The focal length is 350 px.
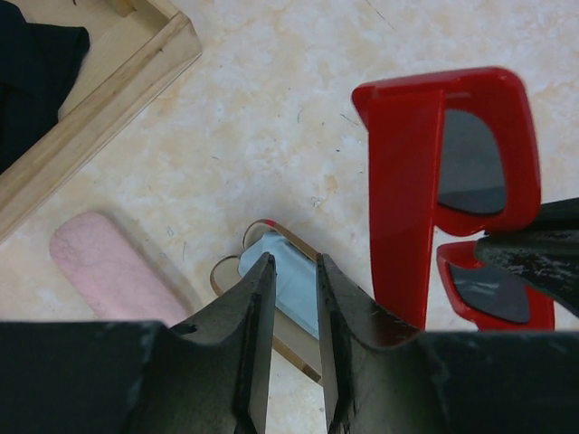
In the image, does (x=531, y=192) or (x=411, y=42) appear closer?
(x=531, y=192)

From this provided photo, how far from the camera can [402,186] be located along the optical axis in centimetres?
8.6

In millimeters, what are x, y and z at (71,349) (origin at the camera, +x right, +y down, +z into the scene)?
(-21, 12, 33)

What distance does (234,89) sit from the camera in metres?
0.396

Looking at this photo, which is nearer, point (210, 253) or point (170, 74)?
point (210, 253)

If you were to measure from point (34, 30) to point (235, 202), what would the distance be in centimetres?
28.9

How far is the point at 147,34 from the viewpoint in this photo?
399 mm

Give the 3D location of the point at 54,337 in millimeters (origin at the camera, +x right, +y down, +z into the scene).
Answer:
(-23, 12, 34)

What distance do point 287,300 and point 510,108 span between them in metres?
0.286

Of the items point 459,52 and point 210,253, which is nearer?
point 210,253

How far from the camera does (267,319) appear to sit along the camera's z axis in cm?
9.6

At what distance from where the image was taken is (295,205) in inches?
14.63

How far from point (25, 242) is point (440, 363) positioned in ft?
1.433

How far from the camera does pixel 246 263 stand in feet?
1.123

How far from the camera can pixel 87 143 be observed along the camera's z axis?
1.171 feet

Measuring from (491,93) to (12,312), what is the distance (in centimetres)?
43.7

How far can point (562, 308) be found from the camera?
1.163 ft

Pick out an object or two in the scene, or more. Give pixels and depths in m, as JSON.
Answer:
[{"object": "light blue cloth", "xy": [291, 283], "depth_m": 0.334}, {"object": "dark lenses", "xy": [470, 163], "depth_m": 0.099}]
